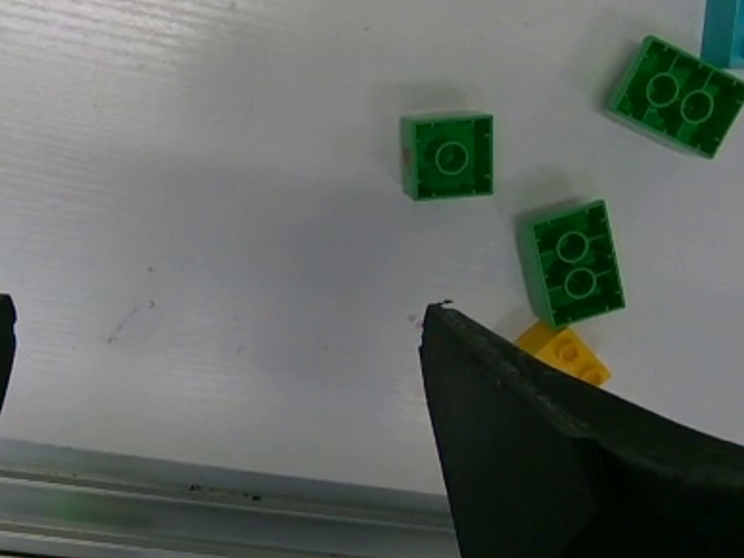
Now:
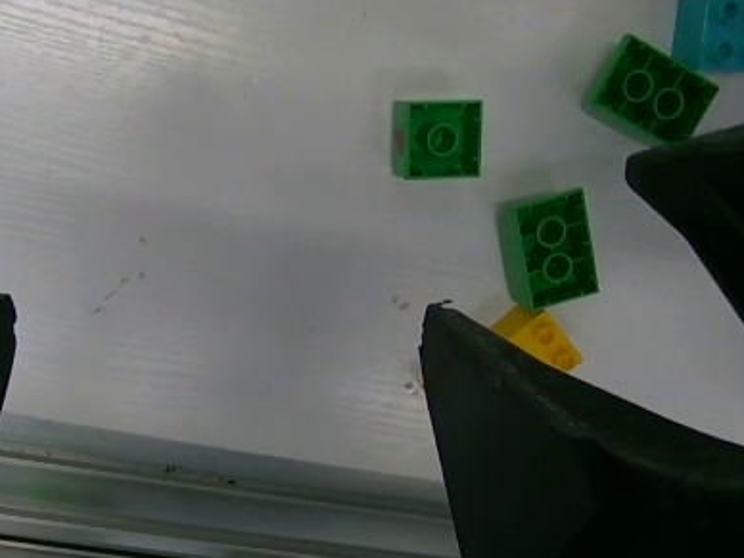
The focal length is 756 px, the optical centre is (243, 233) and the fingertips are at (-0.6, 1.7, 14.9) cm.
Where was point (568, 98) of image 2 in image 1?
[587, 106]
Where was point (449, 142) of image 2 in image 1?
[459, 160]
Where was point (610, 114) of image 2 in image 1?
[633, 120]
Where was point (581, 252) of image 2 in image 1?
[605, 265]
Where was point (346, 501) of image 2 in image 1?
[373, 516]
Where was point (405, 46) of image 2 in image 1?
[411, 60]
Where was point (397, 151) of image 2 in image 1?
[405, 170]
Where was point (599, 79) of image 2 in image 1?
[620, 84]
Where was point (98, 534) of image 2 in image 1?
[126, 551]
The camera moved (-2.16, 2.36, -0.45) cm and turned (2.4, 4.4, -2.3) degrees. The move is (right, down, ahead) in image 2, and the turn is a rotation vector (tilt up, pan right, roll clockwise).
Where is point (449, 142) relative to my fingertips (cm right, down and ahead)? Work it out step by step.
Same point in image 1: (459, 160)
Lens distortion: small
Corrected for the turn = (459, 160) rotated by (-2.4, -4.4, 2.3) degrees = (399, 200)
Parallax in y = 200 − 142 = 58 px
Pixels from centre = 200 − 233 = -33 px
Depth = (focal length × move down − pixels from centre × move ahead) / parallax = (756 × 2.36 − (-33) × (-0.45)) / 58 = (1784.16 − 14.85) / 58 = 1769.31 / 58 = 30.5 cm
Right of the camera = (x − centre x) × depth / focal length = (449 − 243) × 30.5 / 756 = 8.3 cm
Down from the camera = (y − centre y) × depth / focal length = (142 − 233) × 30.5 / 756 = -3.7 cm
Offset = (right, down, depth) − fingertips = (8.3, -3.7, 30.5) − (-0.6, 1.7, 14.9) = (8.9, -5.4, 15.6) cm
Would the fingertips close on that exact spot? no
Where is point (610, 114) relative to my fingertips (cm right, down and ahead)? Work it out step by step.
Same point in image 1: (633, 120)
Lens distortion: small
Corrected for the turn = (633, 120) rotated by (-2.4, -4.4, 2.3) degrees = (564, 170)
Parallax in y = 170 − 114 = 56 px
Pixels from centre = 170 − 233 = -63 px
Depth = (focal length × move down − pixels from centre × move ahead) / parallax = (756 × 2.36 − (-63) × (-0.45)) / 56 = (1784.16 − 28.35) / 56 = 1755.81 / 56 = 31.4 cm
Right of the camera ≈ 15.4 cm
Down from the camera ≈ -5.0 cm
Offset = (right, down, depth) − fingertips = (15.4, -5.0, 31.4) − (-0.6, 1.7, 14.9) = (16.0, -6.7, 16.5) cm
Would the fingertips close on that exact spot? no
